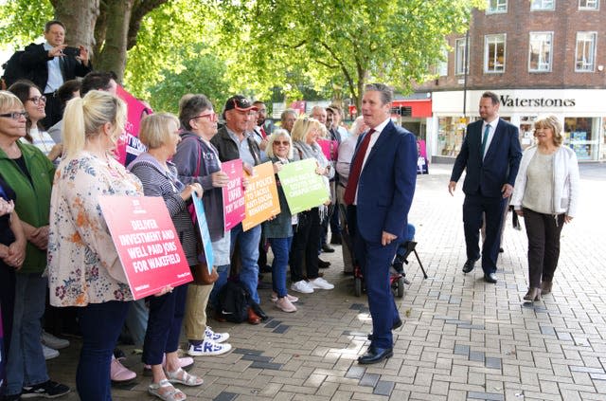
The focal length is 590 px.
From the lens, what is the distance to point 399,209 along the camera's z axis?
15.8 feet

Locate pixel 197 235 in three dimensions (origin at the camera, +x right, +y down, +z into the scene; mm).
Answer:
(-759, 252, 4242)

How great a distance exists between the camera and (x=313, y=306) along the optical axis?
6719 mm

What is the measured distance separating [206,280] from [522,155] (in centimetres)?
462

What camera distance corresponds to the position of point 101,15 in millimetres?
14828

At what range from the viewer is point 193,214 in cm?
415

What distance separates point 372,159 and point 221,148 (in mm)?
1565

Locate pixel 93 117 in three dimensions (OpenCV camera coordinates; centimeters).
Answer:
(-115, -46, 323)

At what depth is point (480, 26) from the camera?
38.3 meters

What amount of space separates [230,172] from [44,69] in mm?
2735

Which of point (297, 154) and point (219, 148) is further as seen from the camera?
point (297, 154)

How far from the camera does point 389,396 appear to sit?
14.1ft

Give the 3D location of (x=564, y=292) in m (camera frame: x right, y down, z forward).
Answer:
(3.23, 1.13, 7.29)

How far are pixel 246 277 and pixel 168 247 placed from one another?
2525mm

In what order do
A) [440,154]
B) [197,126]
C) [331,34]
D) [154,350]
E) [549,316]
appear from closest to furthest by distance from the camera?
[154,350]
[197,126]
[549,316]
[331,34]
[440,154]

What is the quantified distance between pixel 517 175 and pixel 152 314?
475 cm

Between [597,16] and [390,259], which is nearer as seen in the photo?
[390,259]

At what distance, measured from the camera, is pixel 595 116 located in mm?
37625

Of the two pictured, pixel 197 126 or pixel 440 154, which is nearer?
pixel 197 126

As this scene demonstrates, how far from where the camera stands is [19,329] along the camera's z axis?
4051 millimetres

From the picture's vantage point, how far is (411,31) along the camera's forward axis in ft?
90.6

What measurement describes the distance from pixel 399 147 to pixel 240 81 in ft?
68.8

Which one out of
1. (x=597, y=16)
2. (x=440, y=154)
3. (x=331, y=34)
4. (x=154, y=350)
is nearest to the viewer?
(x=154, y=350)
